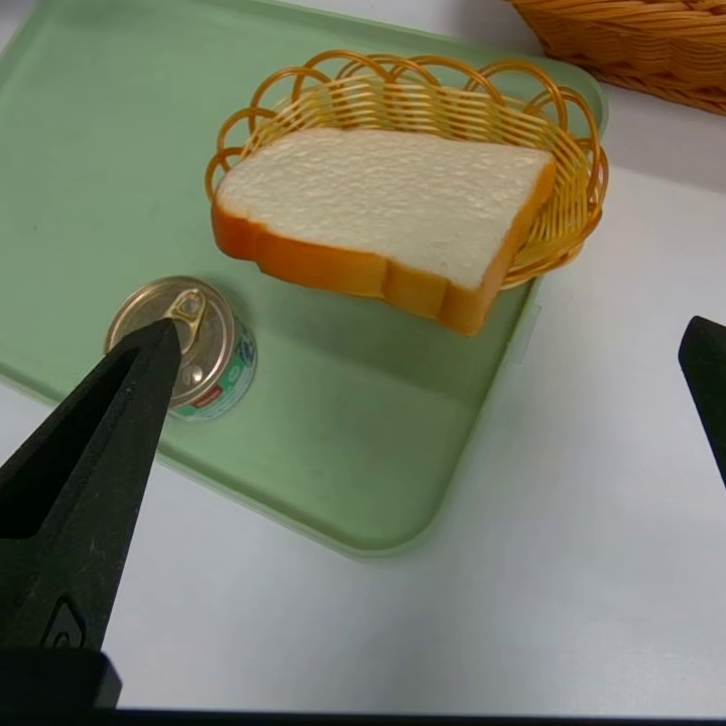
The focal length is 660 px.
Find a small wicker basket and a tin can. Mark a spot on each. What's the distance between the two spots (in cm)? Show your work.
Small wicker basket: at (359, 92), depth ≈ 31.9 cm
Tin can: at (220, 354), depth ≈ 29.9 cm
Gap across the image ≈ 14.3 cm
Depth gap = 31.9 - 29.9 = 2.0 cm
Distance = sqrt(gap across the image^2 + depth gap^2) = sqrt(14.3^2 + 2.0^2) = 14.4 cm
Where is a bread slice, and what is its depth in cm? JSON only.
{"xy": [368, 213], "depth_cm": 25.9}
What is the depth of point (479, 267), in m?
0.23
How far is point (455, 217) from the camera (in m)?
0.26
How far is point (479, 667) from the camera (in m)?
0.27
